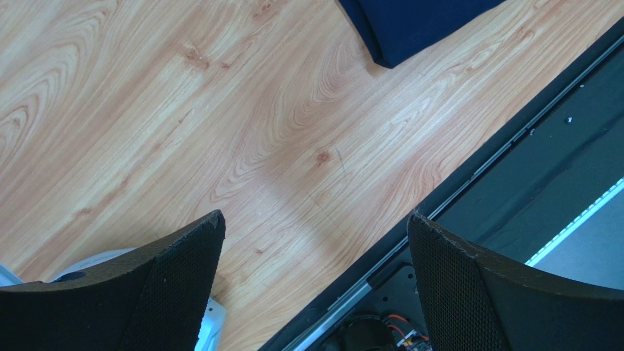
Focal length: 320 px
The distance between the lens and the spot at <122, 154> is 0.342 m.
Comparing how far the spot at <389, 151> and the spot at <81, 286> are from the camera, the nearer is the spot at <81, 286>.
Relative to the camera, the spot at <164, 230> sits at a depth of 0.358 m.
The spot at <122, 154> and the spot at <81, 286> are 0.327 m apart.
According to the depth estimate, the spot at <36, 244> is 0.354 m from the camera.
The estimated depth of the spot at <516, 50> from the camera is 0.341 m.
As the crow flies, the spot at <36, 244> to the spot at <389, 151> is 0.412 m.
